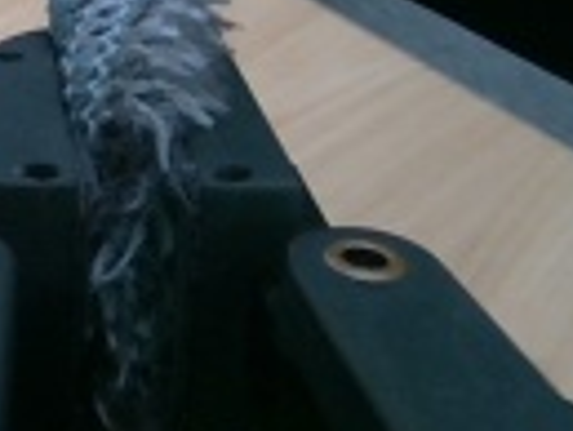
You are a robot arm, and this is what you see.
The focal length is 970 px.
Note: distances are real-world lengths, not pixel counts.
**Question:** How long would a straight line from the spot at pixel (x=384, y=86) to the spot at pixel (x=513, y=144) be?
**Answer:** 6.4 centimetres

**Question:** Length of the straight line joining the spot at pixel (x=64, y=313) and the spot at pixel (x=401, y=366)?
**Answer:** 3.1 centimetres

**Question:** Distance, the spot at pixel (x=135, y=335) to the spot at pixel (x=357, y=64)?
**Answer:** 43.1 centimetres

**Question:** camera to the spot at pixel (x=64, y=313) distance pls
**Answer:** 8.6 centimetres

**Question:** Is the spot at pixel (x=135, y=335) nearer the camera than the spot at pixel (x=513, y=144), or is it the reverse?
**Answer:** the spot at pixel (x=135, y=335)

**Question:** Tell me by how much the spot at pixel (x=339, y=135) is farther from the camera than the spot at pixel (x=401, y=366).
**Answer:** 39.6 centimetres

